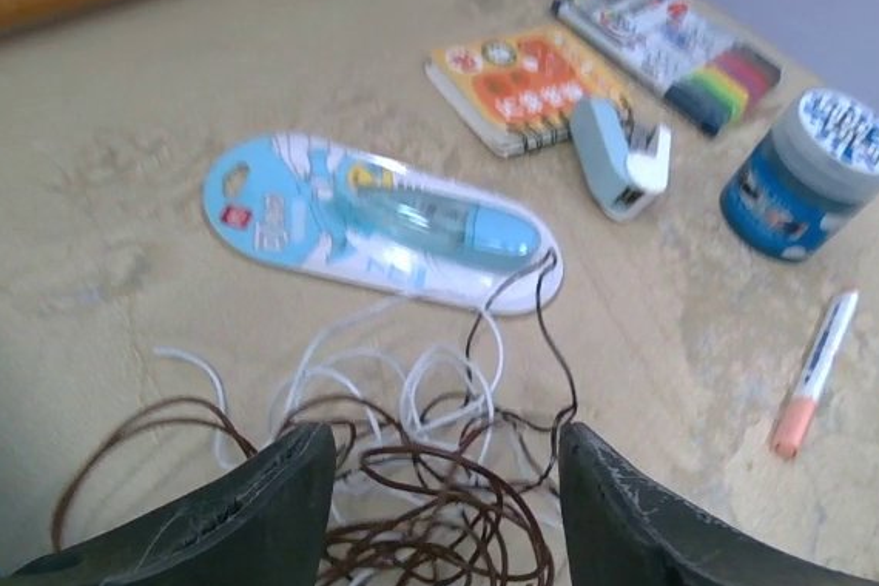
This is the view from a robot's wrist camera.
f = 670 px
### How far forward of the tool tip is the stapler seen at (620, 151), along the tool axis?
about 8.5 inches

### Would lining up on the stapler seen at (620, 151) mean heading right?
yes

